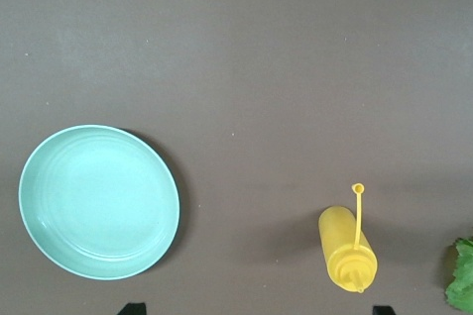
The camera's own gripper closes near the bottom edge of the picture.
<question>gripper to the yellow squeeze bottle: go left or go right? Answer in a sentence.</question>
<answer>I'd say right.</answer>
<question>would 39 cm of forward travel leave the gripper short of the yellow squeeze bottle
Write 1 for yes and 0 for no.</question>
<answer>0</answer>
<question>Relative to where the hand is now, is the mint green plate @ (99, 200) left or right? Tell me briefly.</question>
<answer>Easy: left.</answer>
